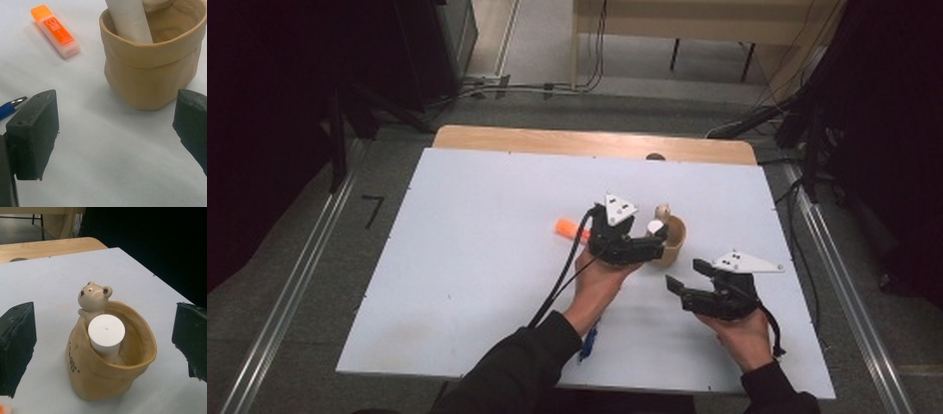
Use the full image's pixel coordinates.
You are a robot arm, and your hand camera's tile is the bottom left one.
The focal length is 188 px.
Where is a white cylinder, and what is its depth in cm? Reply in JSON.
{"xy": [106, 334], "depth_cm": 13.6}
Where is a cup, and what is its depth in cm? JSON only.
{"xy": [105, 375], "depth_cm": 15.0}
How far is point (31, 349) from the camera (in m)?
0.09
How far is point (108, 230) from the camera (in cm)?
125.0
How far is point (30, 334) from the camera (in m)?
0.09
